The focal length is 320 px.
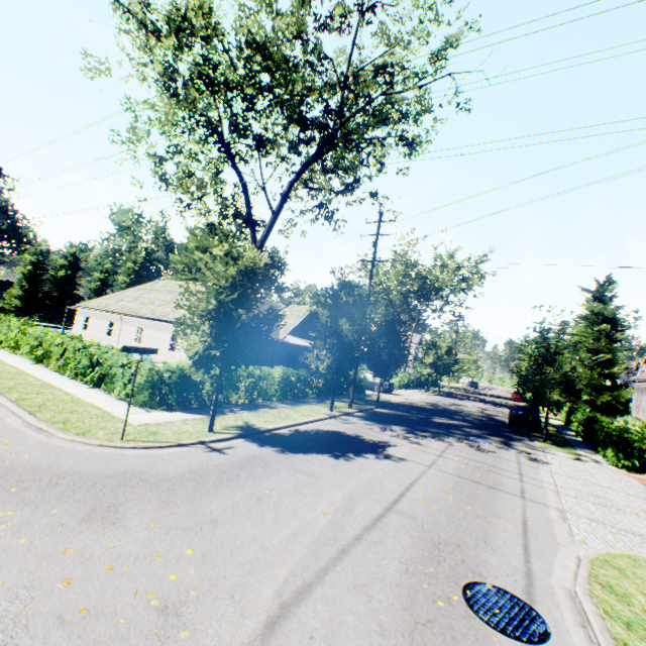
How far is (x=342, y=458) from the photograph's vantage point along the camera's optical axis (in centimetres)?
1027

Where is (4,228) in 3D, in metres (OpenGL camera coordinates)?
(-56.85, 16.85, -57.66)

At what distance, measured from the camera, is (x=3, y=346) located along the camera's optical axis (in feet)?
63.5

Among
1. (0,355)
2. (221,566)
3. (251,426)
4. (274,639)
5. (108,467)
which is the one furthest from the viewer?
(0,355)

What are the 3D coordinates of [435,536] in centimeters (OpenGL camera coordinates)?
(228, -432, -654)

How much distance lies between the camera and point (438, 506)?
26.0ft

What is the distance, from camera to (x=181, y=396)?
12.3m

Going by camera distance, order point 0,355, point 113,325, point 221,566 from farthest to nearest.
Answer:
point 113,325
point 0,355
point 221,566

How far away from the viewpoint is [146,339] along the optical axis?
28.1 meters

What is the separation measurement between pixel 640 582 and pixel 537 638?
3.38 metres

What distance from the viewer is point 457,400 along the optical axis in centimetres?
3666

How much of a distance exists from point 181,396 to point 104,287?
59.5 m

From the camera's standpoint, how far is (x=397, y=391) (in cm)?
3516

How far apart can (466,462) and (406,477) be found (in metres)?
3.99

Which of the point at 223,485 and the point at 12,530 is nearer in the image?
the point at 12,530

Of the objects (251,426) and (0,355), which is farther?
(0,355)

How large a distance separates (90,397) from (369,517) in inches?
441

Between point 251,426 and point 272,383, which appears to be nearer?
point 251,426

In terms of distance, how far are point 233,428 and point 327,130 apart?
49.6ft

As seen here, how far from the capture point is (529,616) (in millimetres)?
4723

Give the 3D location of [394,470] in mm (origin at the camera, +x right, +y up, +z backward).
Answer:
(2184, -4539, -9914)

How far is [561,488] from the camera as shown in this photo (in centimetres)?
1092

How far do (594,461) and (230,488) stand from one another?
17.6 metres
